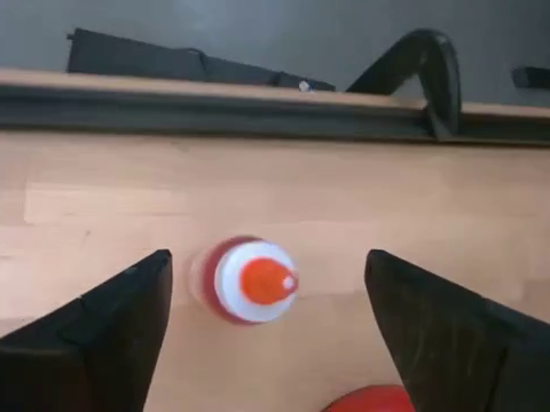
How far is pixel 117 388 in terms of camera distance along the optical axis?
0.210 ft

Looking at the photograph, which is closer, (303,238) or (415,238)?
(303,238)

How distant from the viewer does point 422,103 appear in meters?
0.267

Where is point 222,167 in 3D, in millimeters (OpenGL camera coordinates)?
(-33, 24, -227)

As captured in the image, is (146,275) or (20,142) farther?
(20,142)

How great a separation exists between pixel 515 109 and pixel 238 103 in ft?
0.722

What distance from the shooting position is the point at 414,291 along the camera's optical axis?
0.082m

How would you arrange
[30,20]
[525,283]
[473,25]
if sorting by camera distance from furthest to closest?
1. [473,25]
2. [30,20]
3. [525,283]

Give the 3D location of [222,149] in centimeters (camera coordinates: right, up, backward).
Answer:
(-3.3, 3.5, -22.9)

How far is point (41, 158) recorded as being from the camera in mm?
195

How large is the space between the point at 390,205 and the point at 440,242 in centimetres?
4.5

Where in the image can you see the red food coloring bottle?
(250, 280)

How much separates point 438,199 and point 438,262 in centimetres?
4.5

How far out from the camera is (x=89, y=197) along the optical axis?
200 mm

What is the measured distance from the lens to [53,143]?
0.198 m

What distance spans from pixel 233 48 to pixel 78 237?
1045 mm

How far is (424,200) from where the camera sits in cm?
27.0

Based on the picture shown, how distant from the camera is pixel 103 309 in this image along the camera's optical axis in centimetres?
6.5
